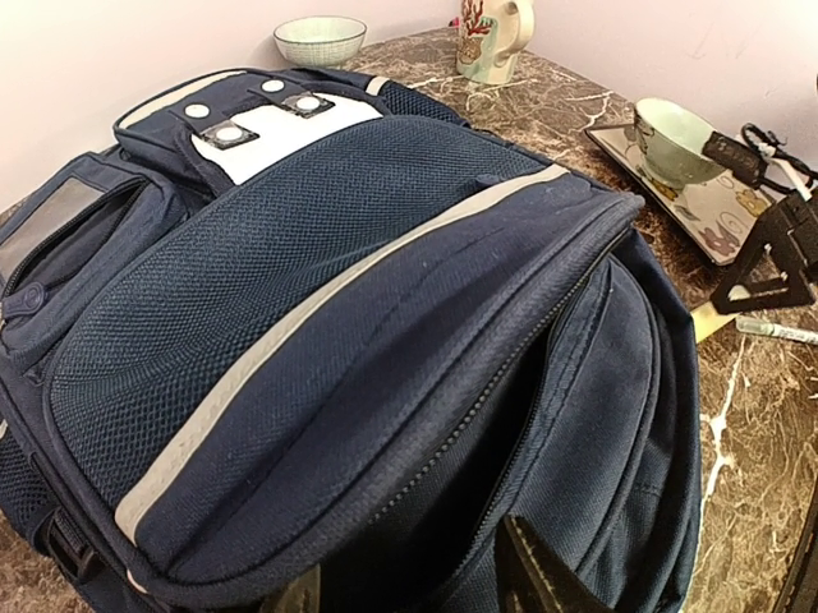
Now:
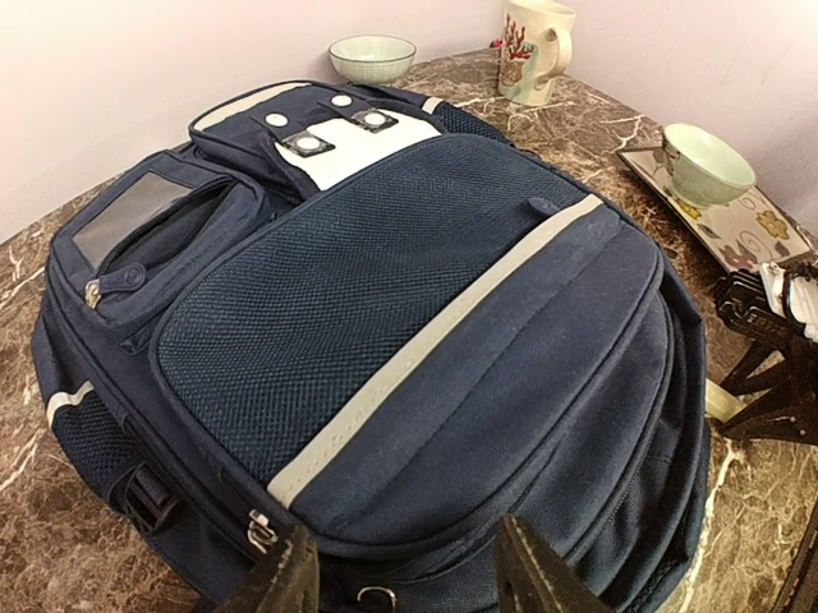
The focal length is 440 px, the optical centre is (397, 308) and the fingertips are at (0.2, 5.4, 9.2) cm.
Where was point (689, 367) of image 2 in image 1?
[679, 378]
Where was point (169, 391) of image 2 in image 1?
[51, 423]
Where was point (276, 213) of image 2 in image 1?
[188, 215]
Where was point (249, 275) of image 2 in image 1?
[148, 293]
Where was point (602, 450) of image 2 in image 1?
[579, 485]
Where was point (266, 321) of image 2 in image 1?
[161, 345]
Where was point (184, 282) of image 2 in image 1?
[83, 303]
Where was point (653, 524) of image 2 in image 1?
[641, 570]
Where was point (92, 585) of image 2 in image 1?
out of view
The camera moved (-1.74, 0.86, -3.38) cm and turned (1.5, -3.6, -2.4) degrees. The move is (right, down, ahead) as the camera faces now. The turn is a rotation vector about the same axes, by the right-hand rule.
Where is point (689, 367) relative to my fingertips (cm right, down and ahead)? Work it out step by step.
Same point in image 1: (679, 378)
Lens distortion: noticeable, but triangulation still works here
Without the rotation = (679, 378) rotated by (-1.5, 3.6, 2.4) degrees = (718, 406)
Shift in y = 406 - 367 = 39 px
Pixels from centre = 406 - 308 = 98 px
Depth = (focal length * move down - pixels from centre * move ahead) / shift = (440 * 0.86 - 98 * (-3.38)) / 39 = (378.4 - (-331.24)) / 39 = 709.64 / 39 = 18.2 cm
Right of the camera: about 14.4 cm
Down from the camera: about 2.9 cm
From the fingertips = (right, down, depth) - fingertips = (14.4, 2.9, 18.2) - (0.2, 5.4, 9.2) = (14.2, -2.5, 9.0) cm
Is that point where the fingertips would close? no
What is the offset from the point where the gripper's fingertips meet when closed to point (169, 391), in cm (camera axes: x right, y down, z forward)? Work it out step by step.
Same point in image 1: (51, 423)
Lens distortion: too large to triangulate
Estimated depth: about 14.3 cm
Right of the camera: about -8.3 cm
Down from the camera: about 3.0 cm
From the fingertips = (right, down, depth) - fingertips = (-8.3, 3.0, 14.3) - (0.2, 5.4, 9.2) = (-8.5, -2.4, 5.1) cm
Is that point where the fingertips would close? no
